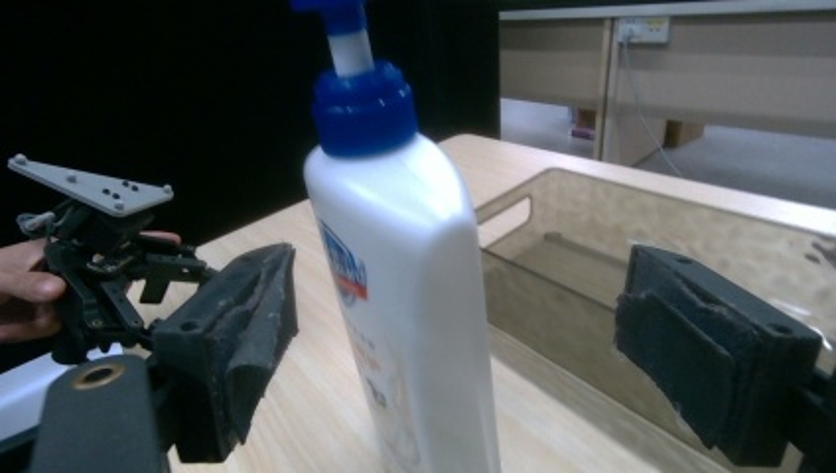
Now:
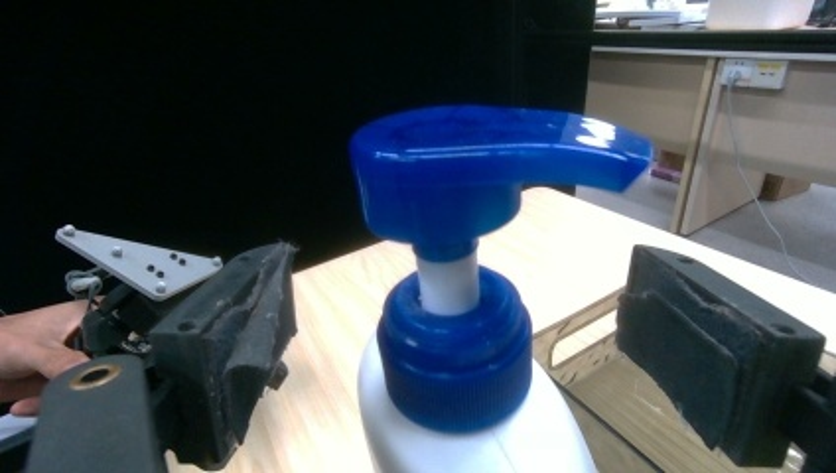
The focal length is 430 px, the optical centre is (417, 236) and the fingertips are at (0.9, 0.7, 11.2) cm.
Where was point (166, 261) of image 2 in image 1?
[120, 187]
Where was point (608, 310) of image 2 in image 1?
[520, 198]
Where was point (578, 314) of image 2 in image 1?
[490, 202]
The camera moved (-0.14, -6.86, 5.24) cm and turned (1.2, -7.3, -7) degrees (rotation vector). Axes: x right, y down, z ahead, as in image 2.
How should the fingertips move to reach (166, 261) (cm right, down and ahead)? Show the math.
Match in image 1: (120, 187)
Lens distortion: small
With the camera's turn undone = (120, 187) rotated by (-1.2, 7.3, 7) degrees = (202, 169)
Shift in y = 169 − 261 = -92 px
Pixels from centre = 169 − 236 = -67 px
Depth = (focal length × move down − pixels from centre × move ahead) / shift = (430 × (-6.86) − (-67) × 5.24) / (-92) = (-2949.8 − (-351.08)) / (-92) = -2598.72 / (-92) = 28.2 cm
Right of the camera = (x − centre x) × depth / focal length = (166 − 417) × 28.2 / 430 = -16.5 cm
Down from the camera = (y − centre y) × depth / focal length = (261 − 236) × 28.2 / 430 = 1.6 cm
Offset = (right, down, depth) − fingertips = (-16.5, 1.6, 28.2) − (0.9, 0.7, 11.2) = (-17.4, 0.9, 17.0) cm
If I closed now, would that point be between the fingertips? no
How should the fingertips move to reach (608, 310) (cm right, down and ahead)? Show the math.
Match in image 1: (520, 198)
Lens distortion: small
With the camera's turn undone = (520, 198) rotated by (-1.2, 7.3, 7) degrees = (583, 222)
Shift in y = 222 − 310 = -88 px
Pixels from centre = 222 − 236 = -14 px
Depth = (focal length × move down − pixels from centre × move ahead) / shift = (430 × (-6.86) − (-14) × 5.24) / (-88) = (-2949.8 − (-73.36)) / (-88) = -2876.44 / (-88) = 32.7 cm
Right of the camera = (x − centre x) × depth / focal length = (608 − 417) × 32.7 / 430 = 14.5 cm
Down from the camera = (y − centre y) × depth / focal length = (310 − 236) × 32.7 / 430 = 5.6 cm
Offset = (right, down, depth) − fingertips = (14.5, 5.6, 32.7) − (0.9, 0.7, 11.2) = (13.6, 4.9, 21.5) cm
If I closed now, would that point be between the fingertips? no
